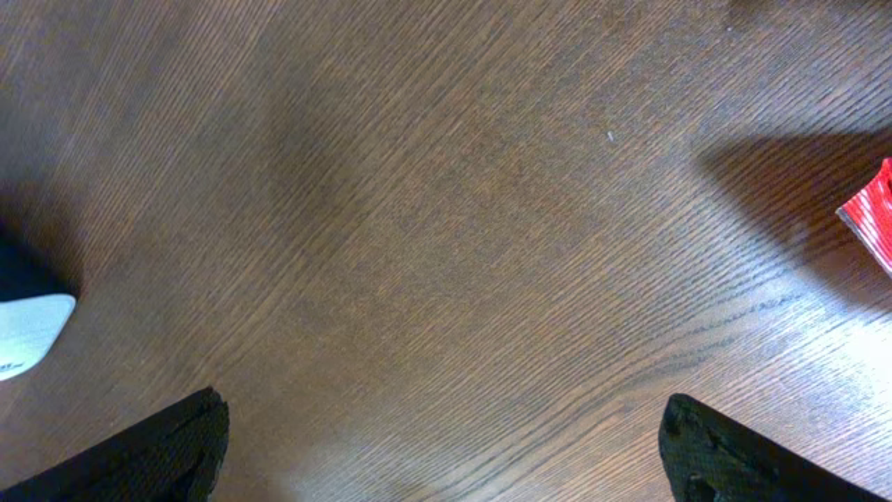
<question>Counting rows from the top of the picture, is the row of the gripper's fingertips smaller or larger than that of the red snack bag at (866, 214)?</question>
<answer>larger</answer>
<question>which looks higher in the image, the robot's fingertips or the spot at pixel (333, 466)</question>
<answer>the robot's fingertips</answer>
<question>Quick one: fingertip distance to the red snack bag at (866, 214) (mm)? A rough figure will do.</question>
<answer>about 164 mm</answer>
